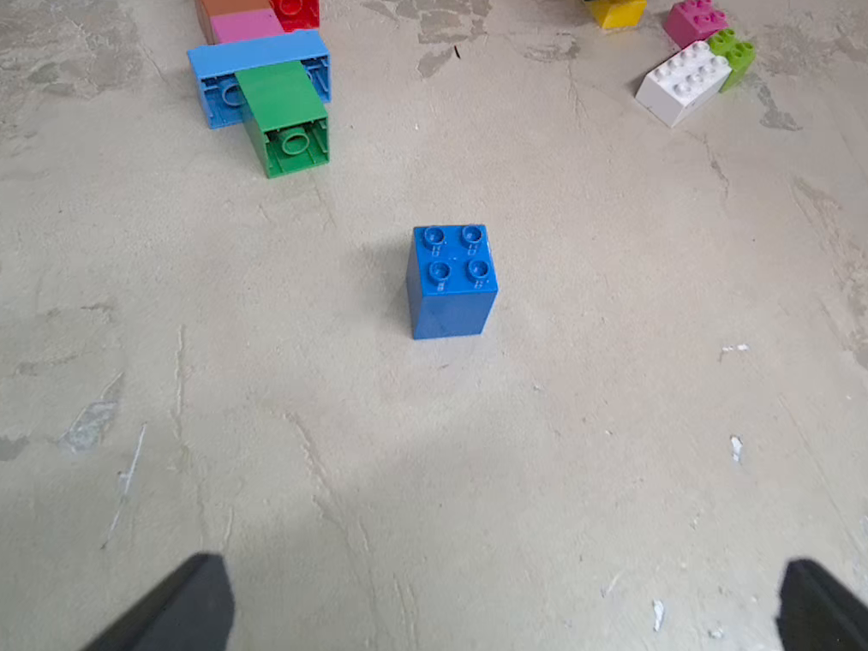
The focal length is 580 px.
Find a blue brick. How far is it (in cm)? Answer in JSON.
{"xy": [448, 273], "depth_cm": 23.2}
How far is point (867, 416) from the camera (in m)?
0.29
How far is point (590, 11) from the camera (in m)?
0.41
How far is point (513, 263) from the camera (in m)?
0.29
